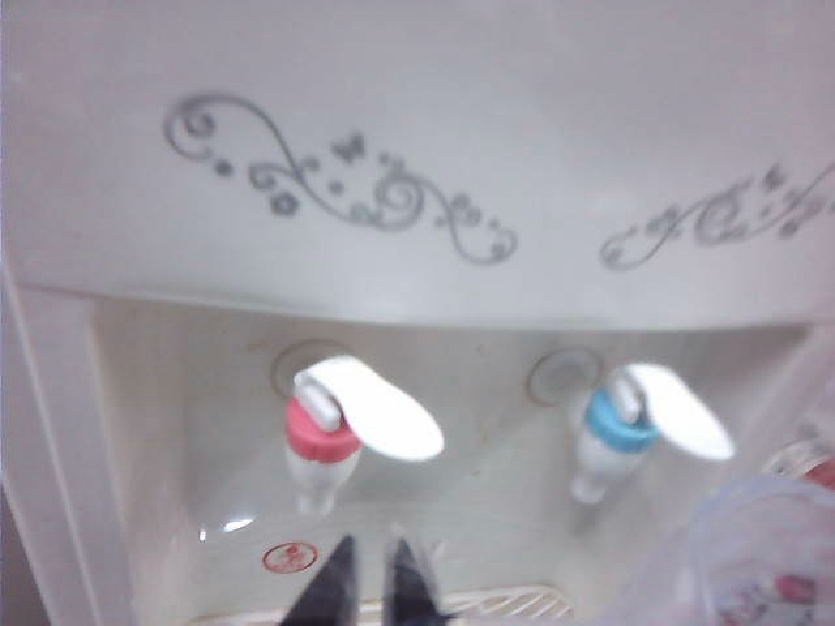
To be level with the blue-collared tap at (612, 437), the gripper must still advance 93 mm.
The side-to-side move that centers the gripper on the blue-collared tap at (612, 437) is 71 mm to the right.
Counting only the direction the gripper points, the vertical switch at (380, 411) is ahead of the jaw tips by 59 mm.
